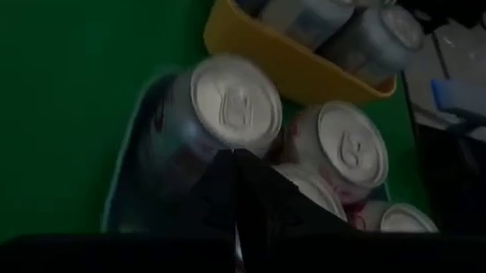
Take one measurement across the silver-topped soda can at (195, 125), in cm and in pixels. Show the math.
Actual size ≈ 9.4 cm
Endpoints: (139, 151), (275, 89)
Size in pixels = √((275 − 139)² + (151 − 89)²) = 149 px
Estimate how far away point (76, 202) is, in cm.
22.8
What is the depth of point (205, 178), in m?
0.08
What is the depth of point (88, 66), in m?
0.28
